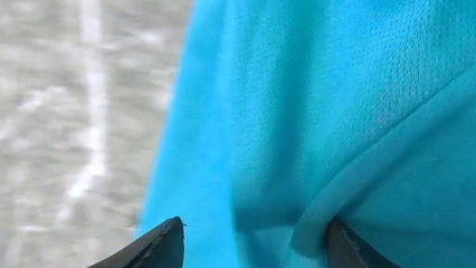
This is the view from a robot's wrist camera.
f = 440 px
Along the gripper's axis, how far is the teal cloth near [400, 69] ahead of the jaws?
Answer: 0.6in
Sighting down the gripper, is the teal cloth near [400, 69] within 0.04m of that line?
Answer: no
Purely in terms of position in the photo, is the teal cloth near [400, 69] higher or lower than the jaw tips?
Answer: higher
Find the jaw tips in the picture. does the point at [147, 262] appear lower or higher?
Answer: lower
